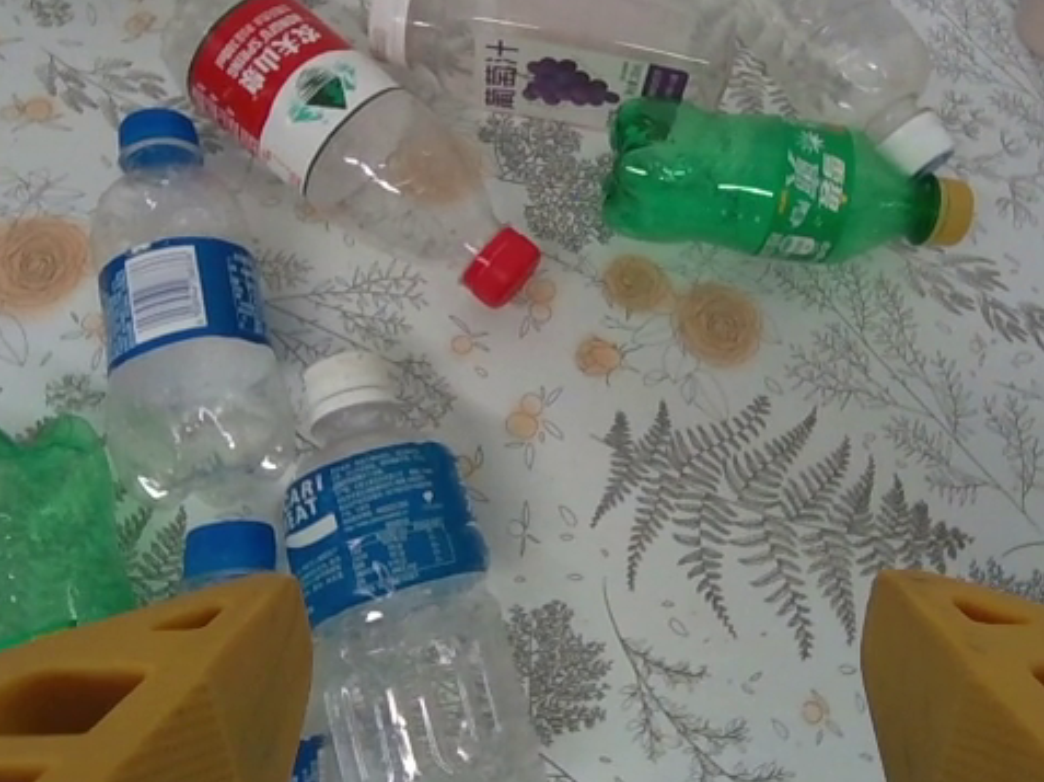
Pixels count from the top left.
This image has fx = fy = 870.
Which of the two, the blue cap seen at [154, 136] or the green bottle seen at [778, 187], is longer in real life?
green bottle
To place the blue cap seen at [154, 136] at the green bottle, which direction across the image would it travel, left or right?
right
